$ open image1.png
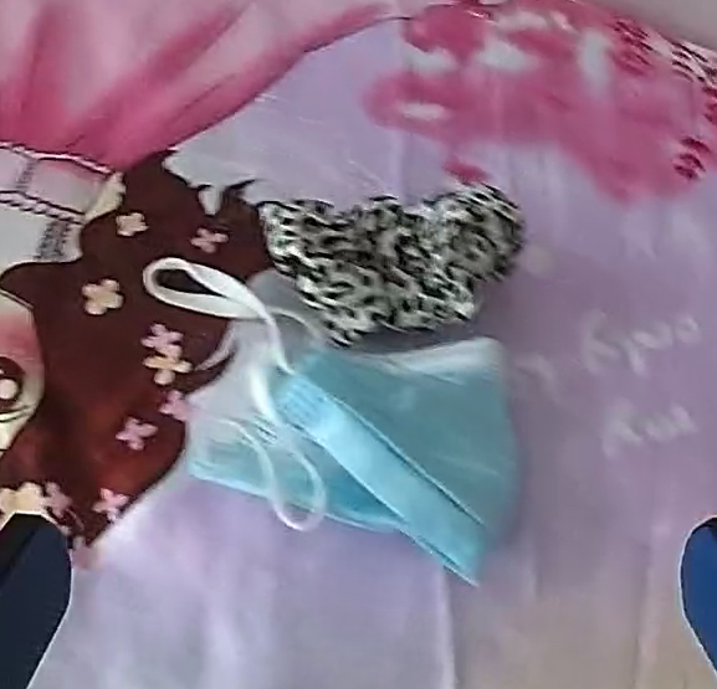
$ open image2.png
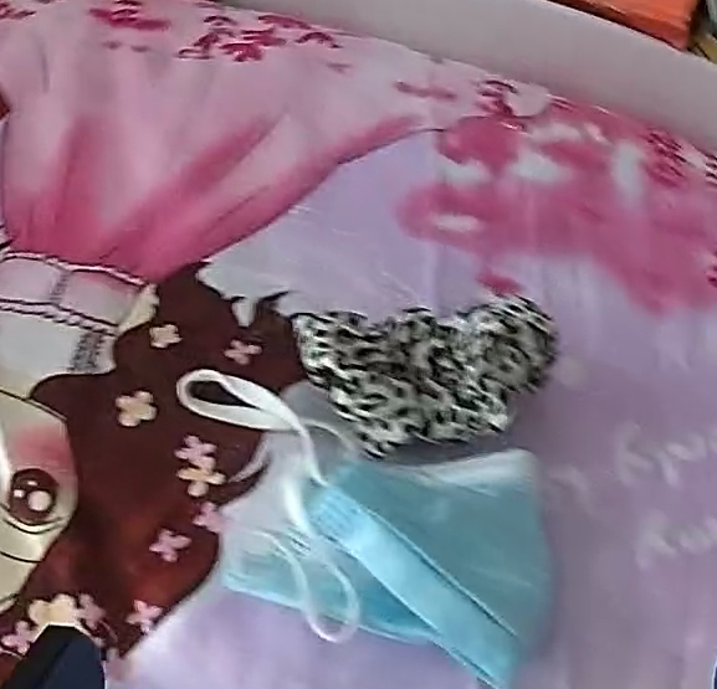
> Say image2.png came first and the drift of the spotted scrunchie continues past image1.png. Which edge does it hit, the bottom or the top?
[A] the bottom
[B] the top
[B]
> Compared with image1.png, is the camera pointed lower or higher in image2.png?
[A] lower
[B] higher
[B]
